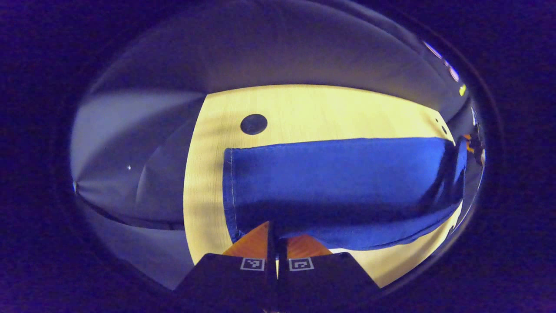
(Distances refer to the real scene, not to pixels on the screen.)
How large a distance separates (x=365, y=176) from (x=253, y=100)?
0.860ft

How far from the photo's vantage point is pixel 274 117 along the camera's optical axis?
0.244 metres

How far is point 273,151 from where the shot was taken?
215mm

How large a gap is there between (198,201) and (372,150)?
31.5 cm

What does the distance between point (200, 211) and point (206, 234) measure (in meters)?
0.045

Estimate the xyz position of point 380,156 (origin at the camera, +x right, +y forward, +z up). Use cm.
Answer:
(18.5, 20.1, 0.6)

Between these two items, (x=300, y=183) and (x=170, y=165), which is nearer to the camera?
(x=300, y=183)

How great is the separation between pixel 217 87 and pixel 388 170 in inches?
15.22

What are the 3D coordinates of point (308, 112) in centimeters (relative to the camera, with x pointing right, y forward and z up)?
(5.9, 24.9, 10.2)

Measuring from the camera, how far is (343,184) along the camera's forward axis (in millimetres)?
190

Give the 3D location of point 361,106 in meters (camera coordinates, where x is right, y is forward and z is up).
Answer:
(0.194, 0.258, 0.139)

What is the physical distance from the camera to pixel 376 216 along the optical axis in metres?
0.162

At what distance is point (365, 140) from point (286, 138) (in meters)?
0.146

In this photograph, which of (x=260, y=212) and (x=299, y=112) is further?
(x=299, y=112)

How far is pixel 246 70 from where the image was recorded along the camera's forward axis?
0.655 ft

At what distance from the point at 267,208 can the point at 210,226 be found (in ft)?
0.346

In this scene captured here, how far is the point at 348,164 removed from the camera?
20.0 centimetres

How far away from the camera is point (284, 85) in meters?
0.269

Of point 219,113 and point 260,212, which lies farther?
point 219,113

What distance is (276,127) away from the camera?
0.237 metres

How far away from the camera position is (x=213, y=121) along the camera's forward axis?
0.802ft
